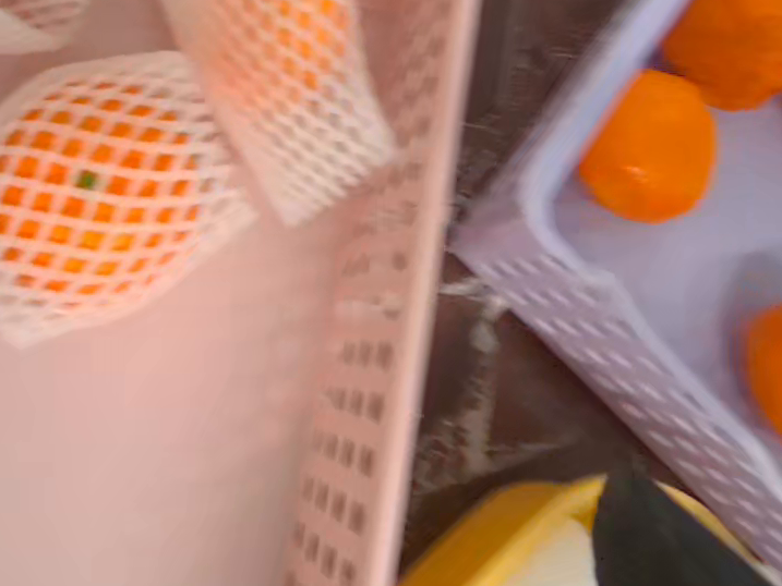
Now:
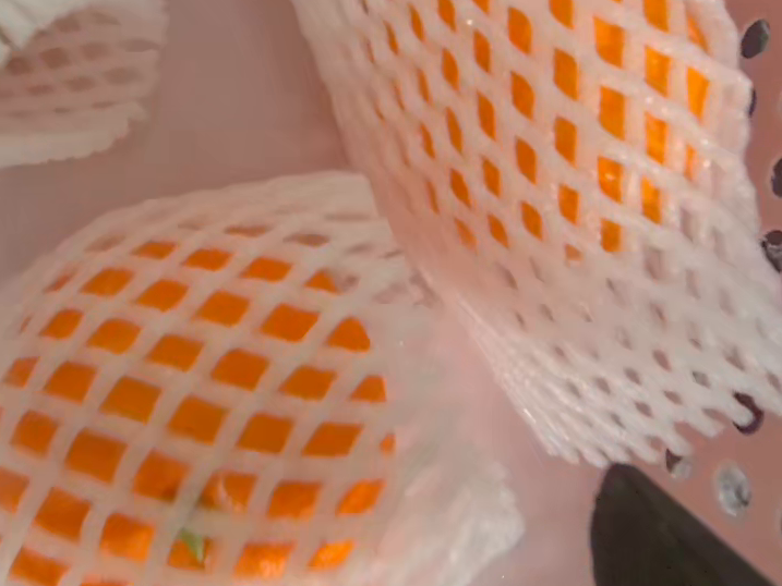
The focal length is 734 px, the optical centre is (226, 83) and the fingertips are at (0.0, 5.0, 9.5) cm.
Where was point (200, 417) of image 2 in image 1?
[103, 152]
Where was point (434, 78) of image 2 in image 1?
[214, 6]
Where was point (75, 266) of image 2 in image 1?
[35, 92]
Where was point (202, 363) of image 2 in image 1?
[104, 128]
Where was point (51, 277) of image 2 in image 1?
[22, 97]
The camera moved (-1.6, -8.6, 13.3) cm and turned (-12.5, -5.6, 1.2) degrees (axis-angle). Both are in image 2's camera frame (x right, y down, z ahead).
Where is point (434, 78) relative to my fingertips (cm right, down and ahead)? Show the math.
In image 1: (214, 6)
Lens distortion: small
Corrected for the turn = (214, 6) rotated by (12.5, 5.6, -1.2) degrees = (284, -164)
Disparity in y = -164 - 78 = -242 px
Pixels from centre = -164 - 83 = -247 px
Depth = (focal length × move down - pixels from centre × move ahead) / disparity = (734 × (-8.6) - (-247) × 13.3) / (-242) = (-6312.4 - (-3285.1)) / (-242) = -3027.3 / (-242) = 12.5 cm
Right of the camera = (x - centre x) × depth / focal length = (434 - 226) × 12.5 / 734 = 3.5 cm
Down from the camera = (y - centre y) × depth / focal length = (78 - 83) × 12.5 / 734 = -0.1 cm
From the fingertips = (right, down, depth) - fingertips = (3.5, -0.1, 12.5) - (0.0, 5.0, 9.5) = (3.5, -5.1, 3.0) cm
Between the fingers? no
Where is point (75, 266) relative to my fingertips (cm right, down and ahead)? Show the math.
In image 1: (35, 92)
Lens distortion: small
Corrected for the turn = (35, 92) rotated by (12.5, 5.6, -1.2) degrees = (106, -66)
Disparity in y = -66 - 266 = -332 px
Pixels from centre = -66 - 83 = -149 px
Depth = (focal length × move down - pixels from centre × move ahead) / disparity = (734 × (-8.6) - (-149) × 13.3) / (-332) = (-6312.4 - (-1981.7)) / (-332) = -4330.7 / (-332) = 13.0 cm
Right of the camera ≈ -2.7 cm
Down from the camera ≈ 3.0 cm
From the fingertips = (right, down, depth) - fingertips = (-2.7, 3.0, 13.0) - (0.0, 5.0, 9.5) = (-2.7, -2.0, 3.5) cm
Between the fingers? no
